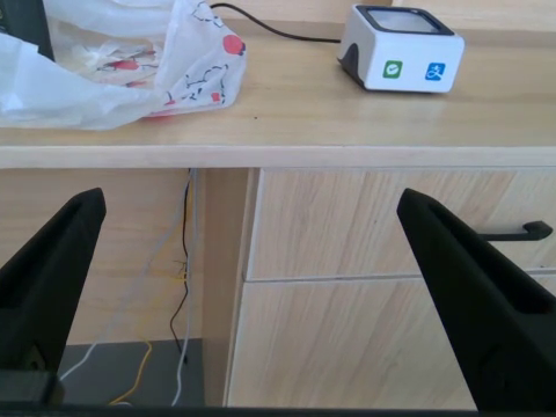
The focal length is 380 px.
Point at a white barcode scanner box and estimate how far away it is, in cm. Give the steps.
Location: (401, 52)
Opposite edges: (341, 46), (463, 52)
Size in pixels = sqrt((463 - 341)^2 + (52 - 46)^2) = 122 px
Actual size ≈ 12.4 cm
Distance = focal length * actual size / size in pixels = 380 * 12.4 / 122 = 38.6 cm
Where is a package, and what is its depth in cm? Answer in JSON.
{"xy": [151, 56], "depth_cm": 38.5}
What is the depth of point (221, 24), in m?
0.38
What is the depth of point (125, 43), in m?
0.42
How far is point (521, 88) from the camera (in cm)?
40.5
